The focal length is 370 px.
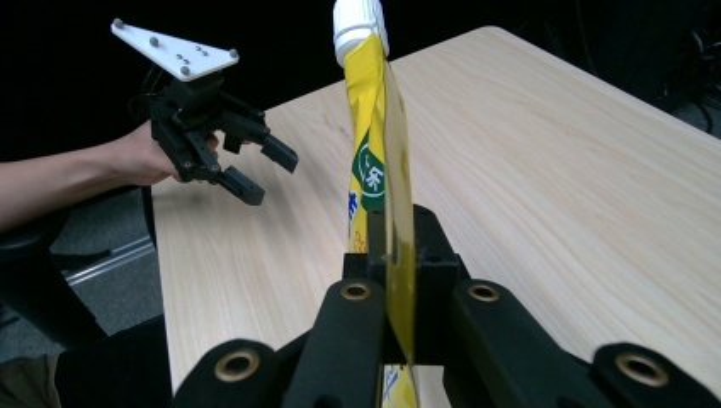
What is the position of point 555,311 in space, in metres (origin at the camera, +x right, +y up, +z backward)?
(0.162, -0.088, -0.303)

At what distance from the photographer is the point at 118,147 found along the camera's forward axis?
38.2 cm

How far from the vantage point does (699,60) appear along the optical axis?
4.064ft

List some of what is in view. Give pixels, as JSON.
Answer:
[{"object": "pouch", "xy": [380, 170]}]

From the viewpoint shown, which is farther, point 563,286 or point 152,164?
point 152,164

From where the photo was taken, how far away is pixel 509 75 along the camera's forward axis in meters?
0.525

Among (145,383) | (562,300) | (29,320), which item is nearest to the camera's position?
(562,300)

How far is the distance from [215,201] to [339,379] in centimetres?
44.1

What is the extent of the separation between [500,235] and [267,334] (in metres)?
0.238

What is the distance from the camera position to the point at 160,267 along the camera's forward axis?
40.0 cm

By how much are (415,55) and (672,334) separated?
1.619 ft

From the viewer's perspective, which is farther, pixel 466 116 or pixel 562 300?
pixel 466 116

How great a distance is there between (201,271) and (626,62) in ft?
4.658

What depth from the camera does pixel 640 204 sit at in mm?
355

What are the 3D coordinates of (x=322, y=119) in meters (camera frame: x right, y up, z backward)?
(-0.053, 0.122, -0.529)

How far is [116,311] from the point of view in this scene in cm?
116.5

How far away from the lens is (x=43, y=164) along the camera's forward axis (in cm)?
39.2

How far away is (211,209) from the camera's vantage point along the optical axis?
44.7cm
